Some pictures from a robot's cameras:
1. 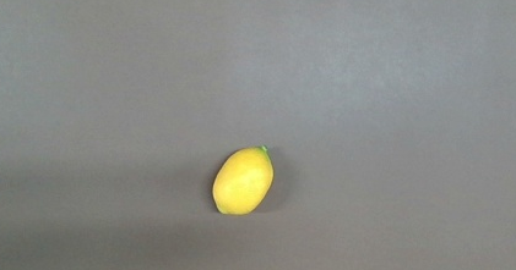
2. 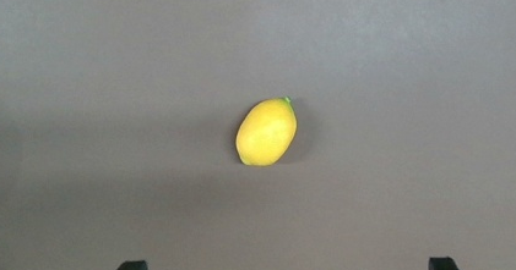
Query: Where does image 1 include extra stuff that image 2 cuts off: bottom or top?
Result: Top.
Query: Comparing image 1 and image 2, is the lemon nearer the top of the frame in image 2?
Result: Yes.
